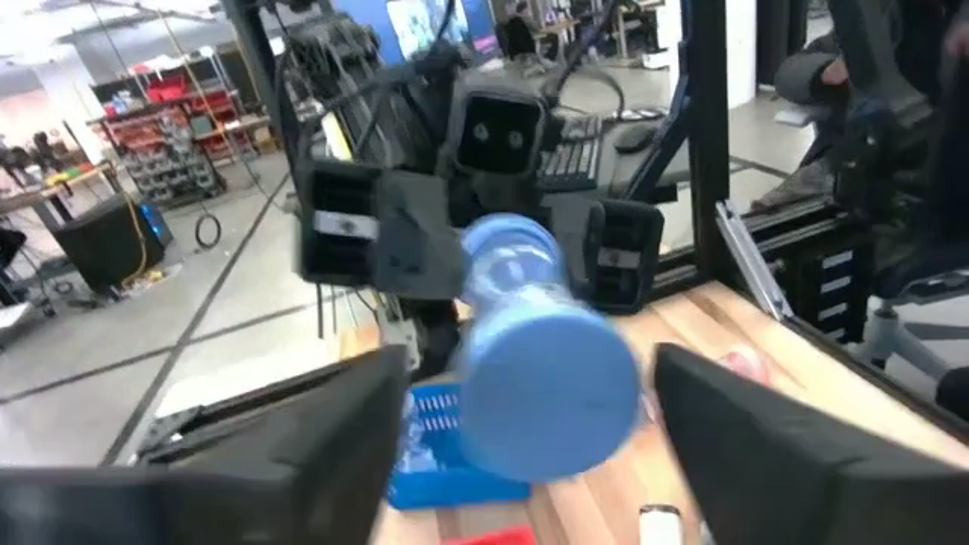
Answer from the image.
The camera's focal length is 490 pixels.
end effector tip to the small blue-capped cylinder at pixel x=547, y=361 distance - 0.8 cm
